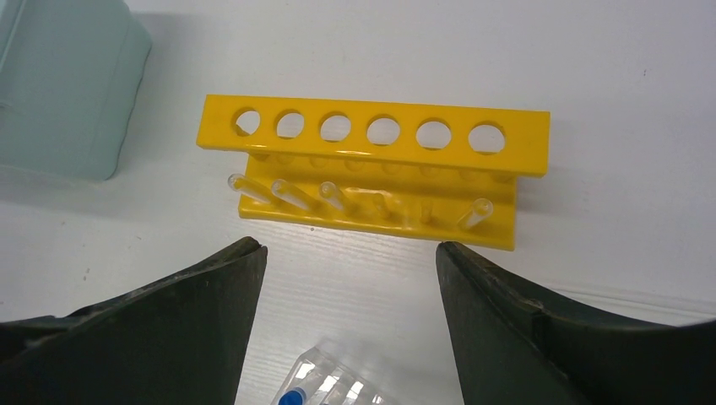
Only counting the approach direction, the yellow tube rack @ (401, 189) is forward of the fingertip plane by 12cm.
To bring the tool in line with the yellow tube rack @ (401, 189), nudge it right.
